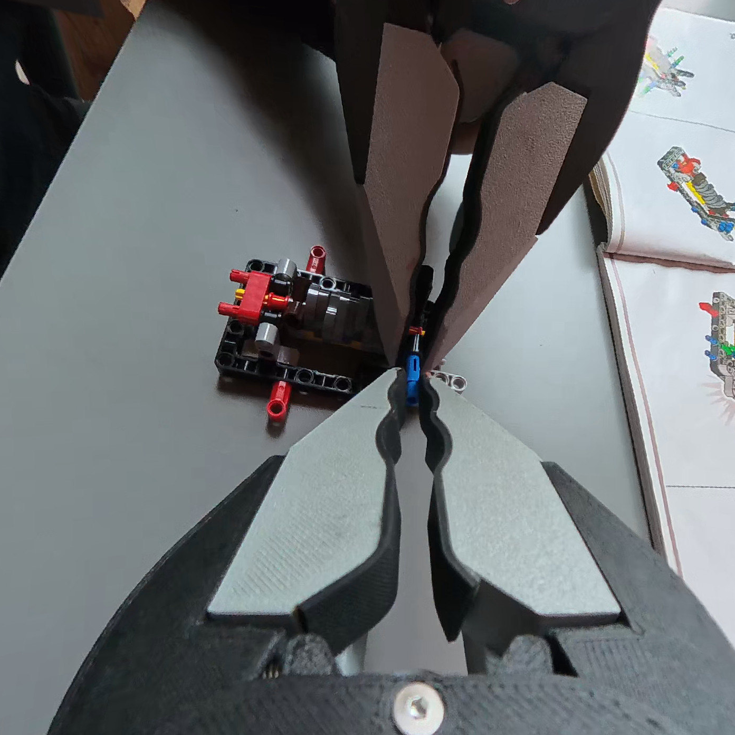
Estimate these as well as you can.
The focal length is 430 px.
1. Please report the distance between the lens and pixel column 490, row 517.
3.0 inches
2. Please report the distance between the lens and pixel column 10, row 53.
10.3 inches
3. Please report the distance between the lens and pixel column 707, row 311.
8.7 inches
